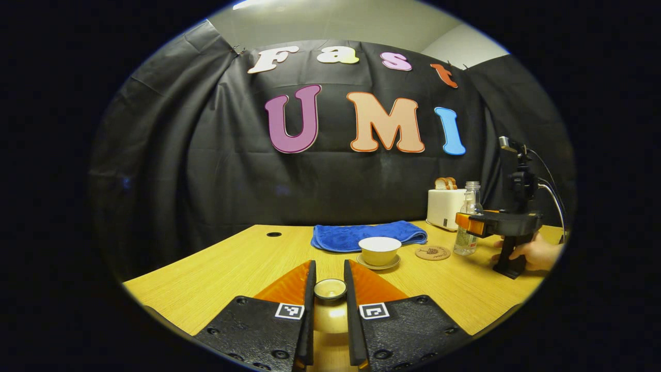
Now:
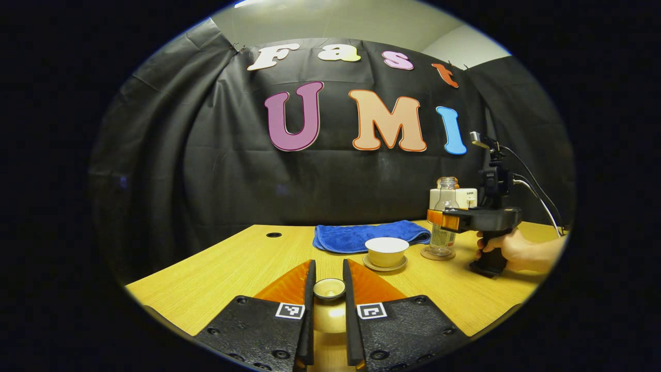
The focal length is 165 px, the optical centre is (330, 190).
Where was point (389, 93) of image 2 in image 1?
[387, 95]
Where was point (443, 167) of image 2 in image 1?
[441, 167]
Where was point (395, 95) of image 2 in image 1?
[393, 96]
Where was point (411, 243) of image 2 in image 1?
[405, 242]
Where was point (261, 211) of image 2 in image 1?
[262, 211]
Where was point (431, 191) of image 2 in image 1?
[430, 192]
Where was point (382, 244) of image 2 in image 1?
[374, 243]
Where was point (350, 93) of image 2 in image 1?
[348, 95]
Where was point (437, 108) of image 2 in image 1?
[435, 109]
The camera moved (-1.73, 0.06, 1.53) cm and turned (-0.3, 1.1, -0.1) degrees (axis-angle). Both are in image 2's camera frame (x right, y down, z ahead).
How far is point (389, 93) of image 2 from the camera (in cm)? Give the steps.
In image 1: (387, 95)
Lens distortion: too large to triangulate
Depth ≈ 61.8 cm
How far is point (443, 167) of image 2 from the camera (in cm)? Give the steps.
In image 1: (441, 167)
Lens distortion: too large to triangulate
Depth ≈ 63.6 cm
